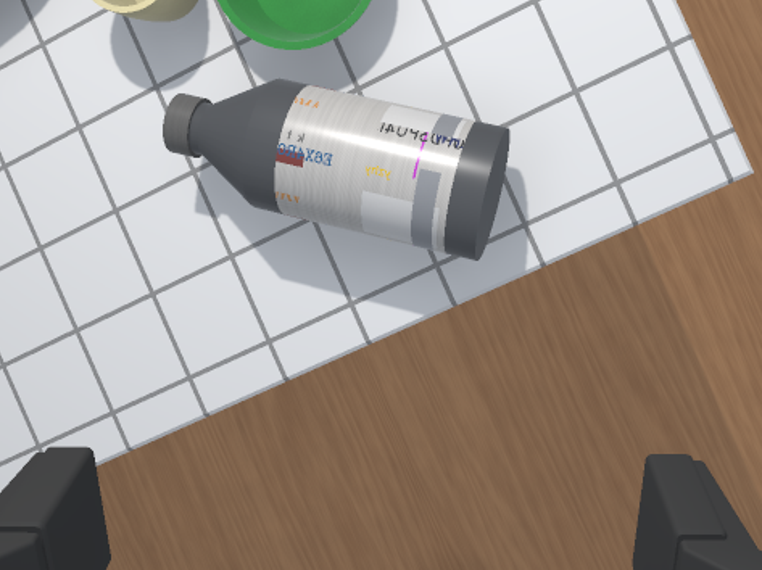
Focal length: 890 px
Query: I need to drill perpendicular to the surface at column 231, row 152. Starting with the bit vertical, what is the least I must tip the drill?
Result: 36 deg
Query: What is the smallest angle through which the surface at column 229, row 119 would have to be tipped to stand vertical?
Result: 56 deg
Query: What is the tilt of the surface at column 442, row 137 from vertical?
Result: 53 deg
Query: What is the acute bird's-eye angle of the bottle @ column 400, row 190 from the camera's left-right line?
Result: 13 deg
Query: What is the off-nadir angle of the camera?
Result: 13 deg
